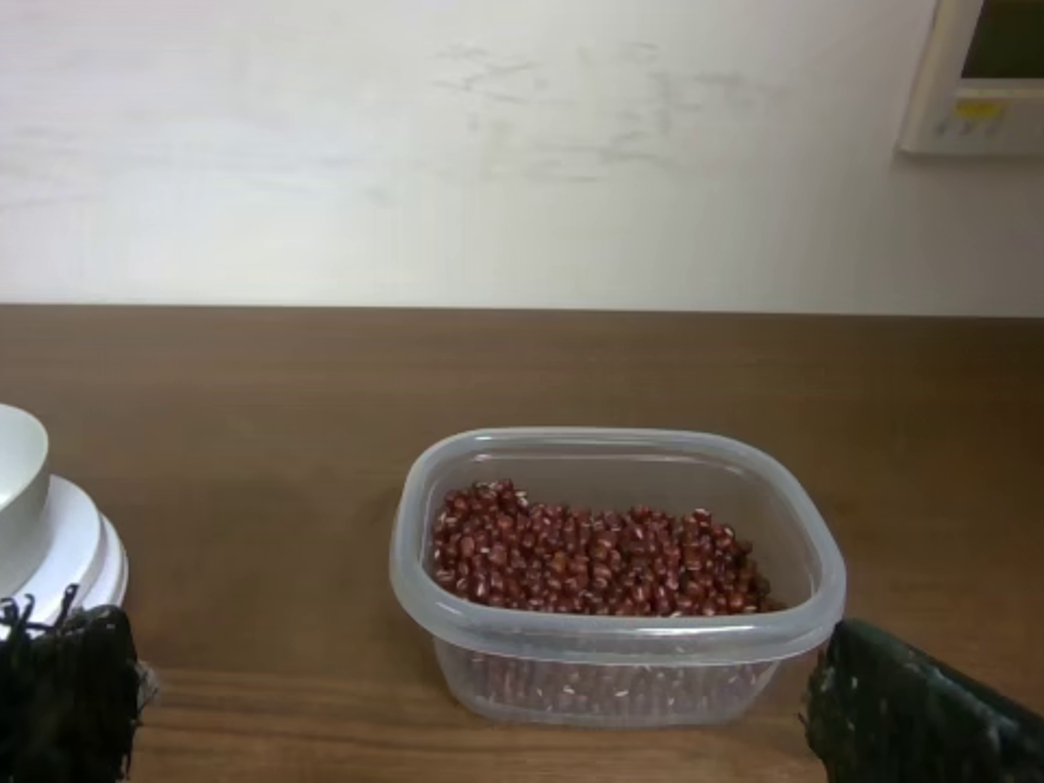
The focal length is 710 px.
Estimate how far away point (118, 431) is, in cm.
45.1
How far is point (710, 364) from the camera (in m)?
0.55
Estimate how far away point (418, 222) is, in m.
0.59
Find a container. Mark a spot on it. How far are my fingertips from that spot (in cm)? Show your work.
Where the fingertips would meet: pixel (483, 649), depth ≈ 9.5 cm
Container: pixel (570, 670), depth ≈ 24.0 cm
Forward = object depth - fingertip depth = 24.0 - 9.5 = 14.5 cm
Right of the fingertips ≈ 2.9 cm
Down from the fingertips ≈ 6.1 cm
Straight-line distance = √(forward² + right² + down²) = √(14.5² + 2.9² + 6.1²) = 16.0 cm
